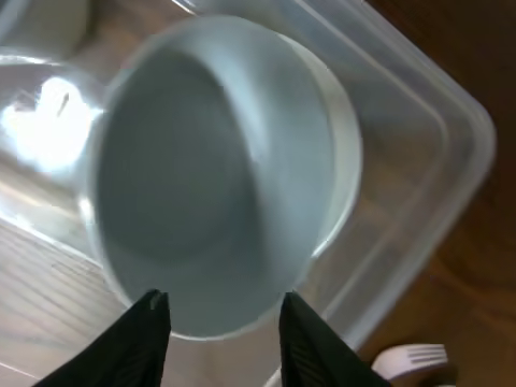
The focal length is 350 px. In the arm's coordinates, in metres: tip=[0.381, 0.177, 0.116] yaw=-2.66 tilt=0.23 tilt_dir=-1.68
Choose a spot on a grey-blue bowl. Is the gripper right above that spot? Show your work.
Grey-blue bowl: pixel (214, 183)
Where the gripper would land: (197, 209)
Gap right in the image ≈ 0.010 m
Gap up in the image ≈ 0.015 m
Image right, in the arm's axes = (cos(yaw), sin(yaw)) = (cos(-2.66), sin(-2.66)) = (-0.886, -0.463)
Image up, in the arm's axes = (-sin(yaw), cos(yaw)) = (0.463, -0.886)
Move = gap right × image right + gap up × image up = 0.010 × (-0.886, -0.463) + 0.015 × (0.463, -0.886) = (-0.002, -0.018) m
Goal = tip + move = (0.381, 0.177) + (-0.002, -0.018) = (0.379, 0.159) m
Distance to move = √((-0.002)² + (-0.018)²) = 0.018 m
Lined up (within 0.02 m)? 0.018 < 0.02, so yes
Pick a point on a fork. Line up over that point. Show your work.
Fork: pixel (412, 355)
Where the gripper would land: (197, 209)
Gap right in the image ≈ 0.166 m
Gap up in the image ≈ -0.130 m
Image right, in the arm's axes = (cos(yaw), sin(yaw)) = (cos(-2.66), sin(-2.66)) = (-0.886, -0.463)
Image up, in the arm's axes = (-sin(yaw), cos(yaw)) = (0.463, -0.886)
Move = gap right × image right + gap up × image up = 0.166 × (-0.886, -0.463) + (-0.130) × (0.463, -0.886) = (-0.207, 0.038) m
Goal = tip + move = (0.381, 0.177) + (-0.207, 0.038) = (0.174, 0.215) m
Distance to move = √((-0.207)² + 0.038²) = 0.210 m
Lined up to begin with (within 0.02 m)? 0.210 ≥ 0.02, so no
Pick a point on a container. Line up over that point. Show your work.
Container: pixel (460, 119)
Where the gripper would land: (197, 209)
Gap right in the image ≈ 0.170 m
Gap up in the image ≈ 0.049 m
Image right, in the arm's axes = (cos(yaw), sin(yaw)) = (cos(-2.66), sin(-2.66)) = (-0.886, -0.463)
Image up, in the arm's axes = (-sin(yaw), cos(yaw)) = (0.463, -0.886)
Move = gap right × image right + gap up × image up = 0.170 × (-0.886, -0.463) + 0.049 × (0.463, -0.886) = (-0.128, -0.122) m
Goal = tip + move = (0.381, 0.177) + (-0.128, -0.122) = (0.253, 0.055) m
Distance to move = √((-0.128)² + (-0.122)²) = 0.177 m
Lined up to begin with (within 0.02 m)? 0.177 ≥ 0.02, so no
